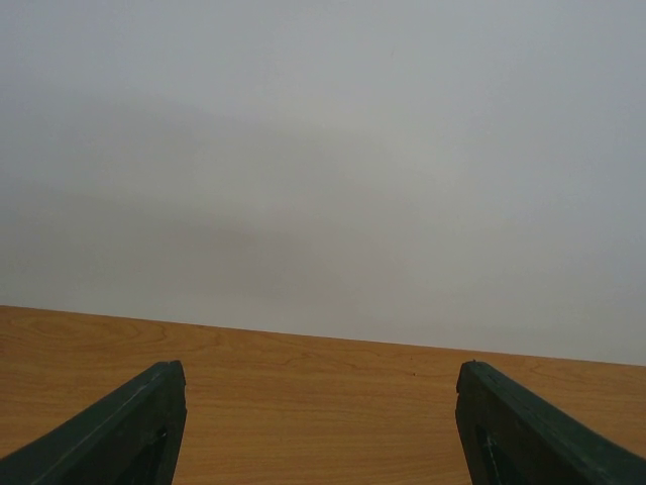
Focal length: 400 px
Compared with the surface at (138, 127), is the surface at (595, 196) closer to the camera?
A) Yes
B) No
B
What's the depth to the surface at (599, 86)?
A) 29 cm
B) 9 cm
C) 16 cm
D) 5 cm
A
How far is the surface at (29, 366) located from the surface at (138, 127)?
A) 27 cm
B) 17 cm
A
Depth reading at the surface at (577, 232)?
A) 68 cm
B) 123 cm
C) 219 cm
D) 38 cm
D
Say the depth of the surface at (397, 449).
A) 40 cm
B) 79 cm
A
